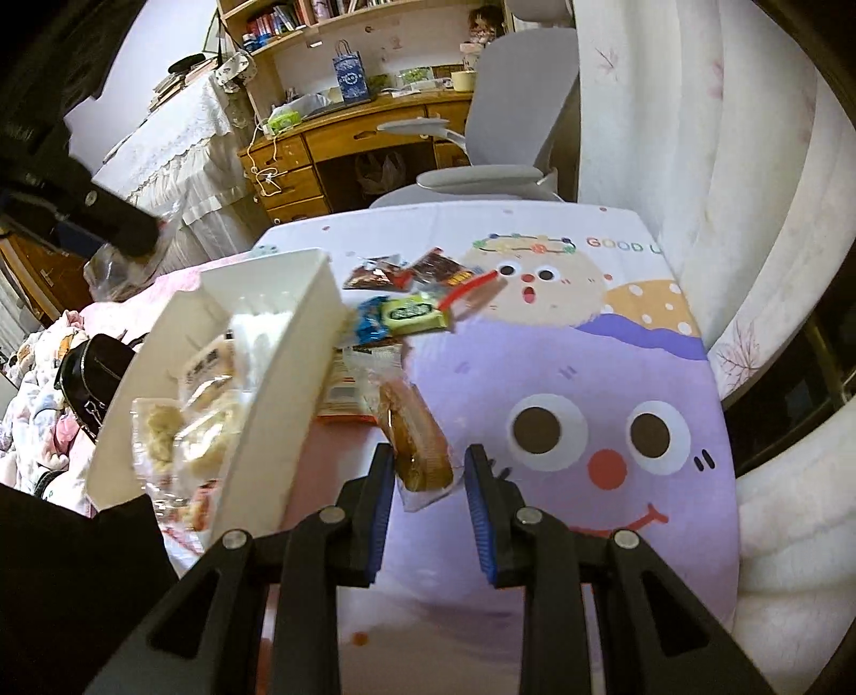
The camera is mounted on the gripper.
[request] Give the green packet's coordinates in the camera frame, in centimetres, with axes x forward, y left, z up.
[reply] (31.9, 2.1, 5.2)
